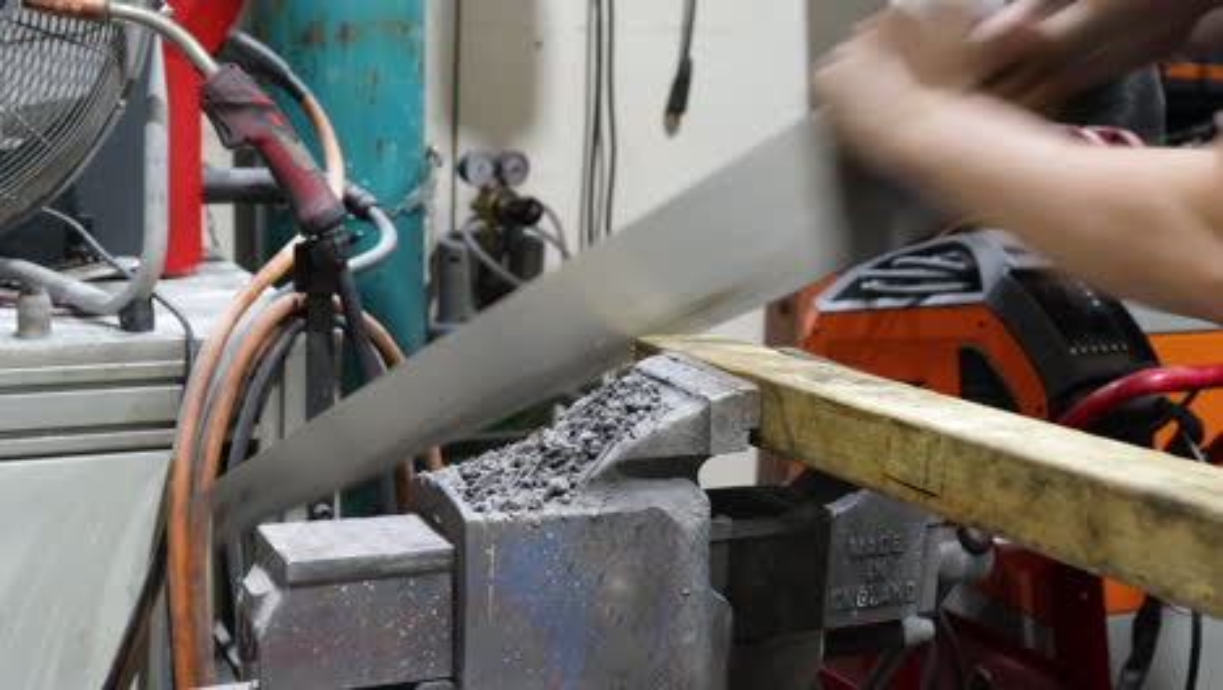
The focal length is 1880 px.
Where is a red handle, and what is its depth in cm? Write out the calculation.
Position in the image: (273, 147)
Edges: (215, 77), (335, 226)
Apparent size = sqrt((335 - 215)^2 + (226 - 77)^2) = 191 px
Real size ≈ 16.8 cm
Distance = focal length * real size / apparent size = 1880 * 16.8 / 191 = 165.4 cm
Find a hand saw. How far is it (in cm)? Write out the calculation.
Position in the image: (597, 317)
Edges: (215, 510), (868, 176)
Apparent size = sqrt((868 - 215)^2 + (510 - 176)^2) = 733 px
Real size ≈ 48.6 cm
Distance = focal length * real size / apparent size = 1880 * 48.6 / 733 = 124.6 cm
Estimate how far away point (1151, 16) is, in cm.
115.0
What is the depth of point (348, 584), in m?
1.145
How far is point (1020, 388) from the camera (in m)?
1.968
